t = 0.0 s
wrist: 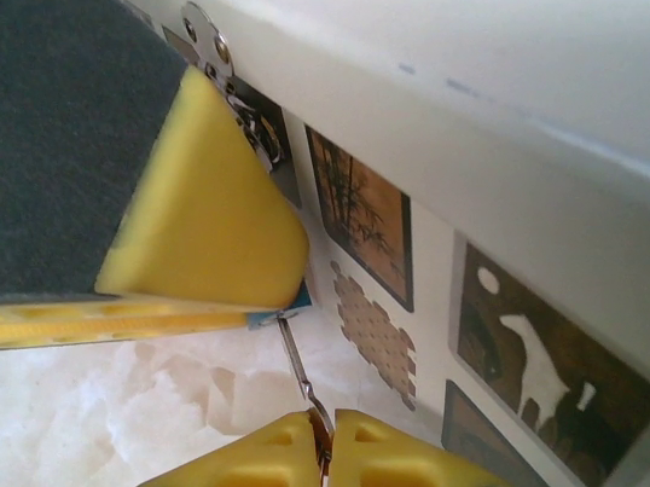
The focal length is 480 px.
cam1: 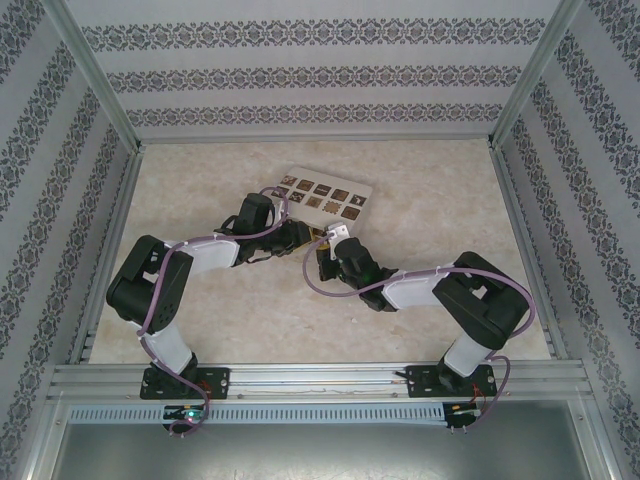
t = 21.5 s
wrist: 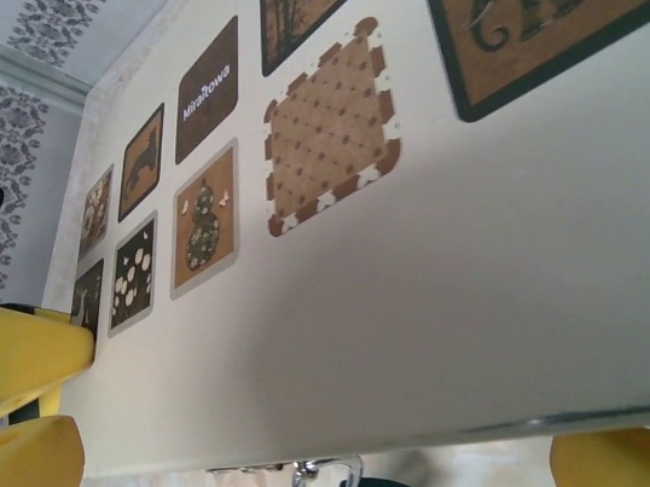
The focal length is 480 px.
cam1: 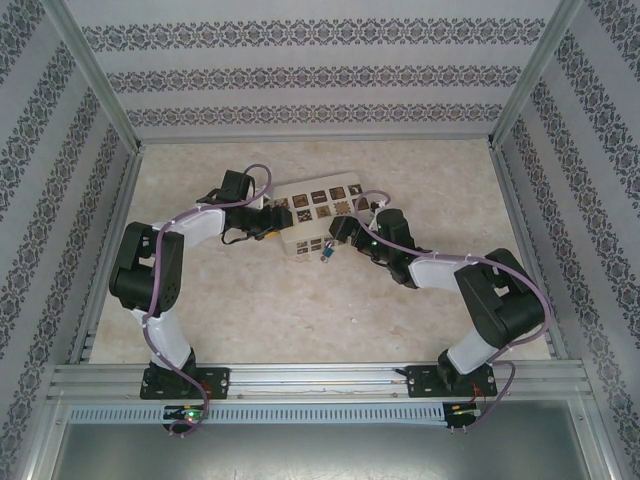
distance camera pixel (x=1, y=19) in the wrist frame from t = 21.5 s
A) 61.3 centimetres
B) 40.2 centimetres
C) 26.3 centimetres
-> A)
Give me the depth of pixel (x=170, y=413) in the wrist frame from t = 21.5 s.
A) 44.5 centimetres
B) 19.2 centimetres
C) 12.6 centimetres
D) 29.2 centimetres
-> C)
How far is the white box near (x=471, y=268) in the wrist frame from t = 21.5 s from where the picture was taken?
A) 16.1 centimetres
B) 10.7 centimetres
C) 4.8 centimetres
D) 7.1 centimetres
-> D)
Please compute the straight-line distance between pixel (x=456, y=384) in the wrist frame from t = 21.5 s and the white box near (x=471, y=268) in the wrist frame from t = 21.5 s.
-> 1.7 centimetres.
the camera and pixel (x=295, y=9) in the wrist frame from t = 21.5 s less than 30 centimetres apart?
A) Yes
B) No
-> A)
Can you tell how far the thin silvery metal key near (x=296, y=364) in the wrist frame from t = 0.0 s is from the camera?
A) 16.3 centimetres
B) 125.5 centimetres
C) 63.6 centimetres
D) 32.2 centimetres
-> A)
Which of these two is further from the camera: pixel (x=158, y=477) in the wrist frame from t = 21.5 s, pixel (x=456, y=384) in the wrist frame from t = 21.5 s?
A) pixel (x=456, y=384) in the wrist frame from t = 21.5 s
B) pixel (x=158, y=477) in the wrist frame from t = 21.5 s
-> B)
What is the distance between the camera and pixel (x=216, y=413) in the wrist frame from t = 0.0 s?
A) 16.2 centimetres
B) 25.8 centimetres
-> A)
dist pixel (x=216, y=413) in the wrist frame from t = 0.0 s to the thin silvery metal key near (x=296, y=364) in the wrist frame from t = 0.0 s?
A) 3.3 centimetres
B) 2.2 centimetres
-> A)
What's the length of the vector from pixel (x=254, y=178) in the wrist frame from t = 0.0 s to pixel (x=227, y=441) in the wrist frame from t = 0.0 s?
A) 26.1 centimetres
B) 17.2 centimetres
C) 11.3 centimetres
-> C)
